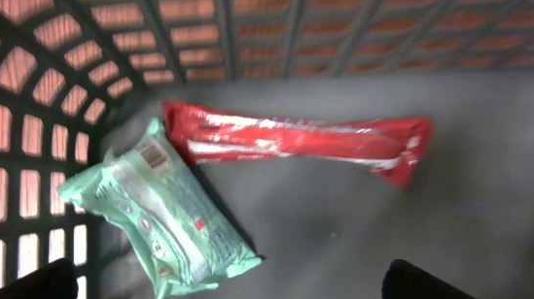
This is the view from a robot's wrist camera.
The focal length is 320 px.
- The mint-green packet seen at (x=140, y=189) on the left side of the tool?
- Yep
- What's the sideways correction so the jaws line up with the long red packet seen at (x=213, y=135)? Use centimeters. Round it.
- 1 cm left
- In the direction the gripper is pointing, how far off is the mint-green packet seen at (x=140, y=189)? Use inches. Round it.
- ~4 in
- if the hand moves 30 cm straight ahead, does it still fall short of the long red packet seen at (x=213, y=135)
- Nope
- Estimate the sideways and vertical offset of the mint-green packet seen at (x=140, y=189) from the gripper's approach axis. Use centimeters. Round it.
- 6 cm left and 3 cm down
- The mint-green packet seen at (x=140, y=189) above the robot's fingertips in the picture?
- Yep
